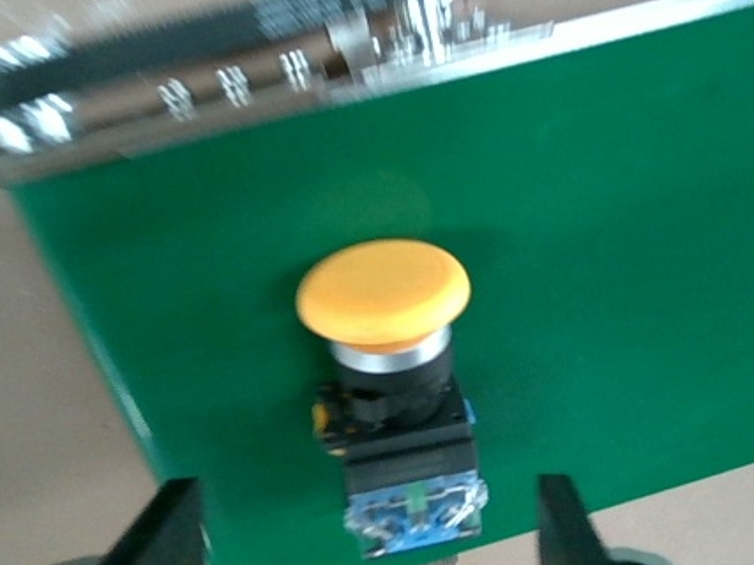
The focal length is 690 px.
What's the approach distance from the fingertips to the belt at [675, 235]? 2.6 cm
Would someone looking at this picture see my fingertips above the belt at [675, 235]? no
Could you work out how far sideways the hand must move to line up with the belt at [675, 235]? right: 8.1 cm
